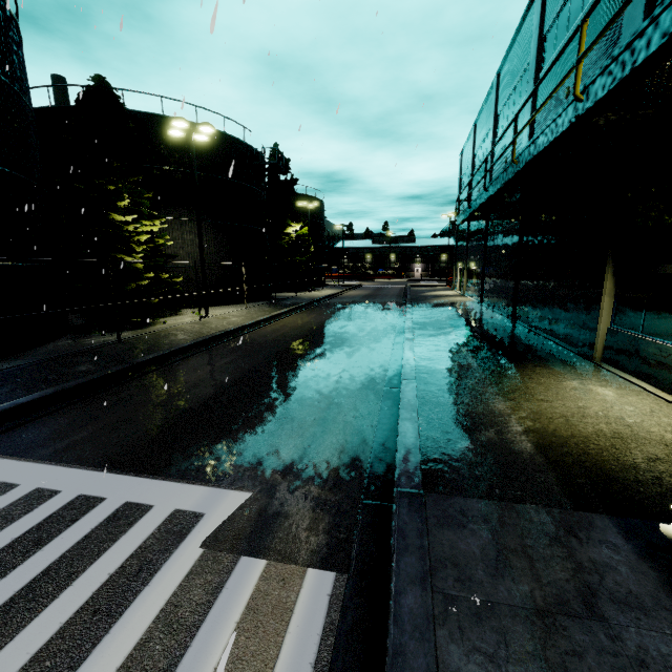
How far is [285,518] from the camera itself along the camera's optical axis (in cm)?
393

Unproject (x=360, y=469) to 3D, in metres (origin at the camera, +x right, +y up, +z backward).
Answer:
(0.36, -1.93, -4.85)

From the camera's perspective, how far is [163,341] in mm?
13859

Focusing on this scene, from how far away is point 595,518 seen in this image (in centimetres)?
352

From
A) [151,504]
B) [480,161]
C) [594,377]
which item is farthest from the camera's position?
[480,161]

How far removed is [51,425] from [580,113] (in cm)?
1014

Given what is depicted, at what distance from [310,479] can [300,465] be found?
0.37 metres

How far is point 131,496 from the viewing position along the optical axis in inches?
171

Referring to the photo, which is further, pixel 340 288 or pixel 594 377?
pixel 340 288

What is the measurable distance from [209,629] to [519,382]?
7.80m

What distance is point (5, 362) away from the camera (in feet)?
33.6

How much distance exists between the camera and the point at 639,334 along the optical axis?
810 cm

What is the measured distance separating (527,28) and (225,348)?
21386mm

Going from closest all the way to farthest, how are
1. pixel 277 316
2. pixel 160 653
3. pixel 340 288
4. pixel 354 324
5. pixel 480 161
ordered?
pixel 160 653 → pixel 354 324 → pixel 277 316 → pixel 480 161 → pixel 340 288

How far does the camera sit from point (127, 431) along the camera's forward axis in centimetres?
609

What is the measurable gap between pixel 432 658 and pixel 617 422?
5.79 metres

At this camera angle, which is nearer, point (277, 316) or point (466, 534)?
point (466, 534)

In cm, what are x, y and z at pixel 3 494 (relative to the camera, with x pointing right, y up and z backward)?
(-435, -207, -440)

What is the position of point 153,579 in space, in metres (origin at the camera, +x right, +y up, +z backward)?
(-1.72, -2.29, -3.17)

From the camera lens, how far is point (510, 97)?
19.8 m

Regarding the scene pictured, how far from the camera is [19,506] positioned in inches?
164

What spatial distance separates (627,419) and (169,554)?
24.7ft

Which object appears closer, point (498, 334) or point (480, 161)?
point (498, 334)
